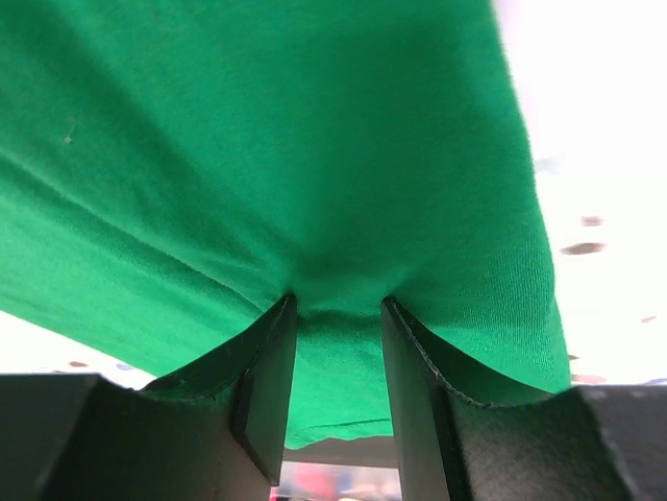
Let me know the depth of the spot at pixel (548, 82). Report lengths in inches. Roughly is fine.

~3 inches.

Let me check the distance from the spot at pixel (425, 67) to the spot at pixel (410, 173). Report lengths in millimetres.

~27 millimetres.

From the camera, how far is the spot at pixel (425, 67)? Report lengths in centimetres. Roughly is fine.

~8 centimetres.

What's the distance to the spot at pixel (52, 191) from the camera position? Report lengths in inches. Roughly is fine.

~5 inches.

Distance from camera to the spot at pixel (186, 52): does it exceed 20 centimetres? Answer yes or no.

No.

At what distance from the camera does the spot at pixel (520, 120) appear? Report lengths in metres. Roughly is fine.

~0.08 metres.

